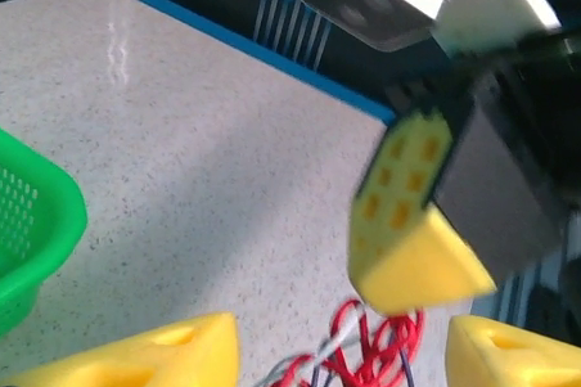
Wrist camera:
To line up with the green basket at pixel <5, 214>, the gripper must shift left.
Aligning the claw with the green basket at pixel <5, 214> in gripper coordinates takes 0.251 m to the left and 0.133 m down.
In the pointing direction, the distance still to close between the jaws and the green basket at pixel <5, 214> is 0.236 m.
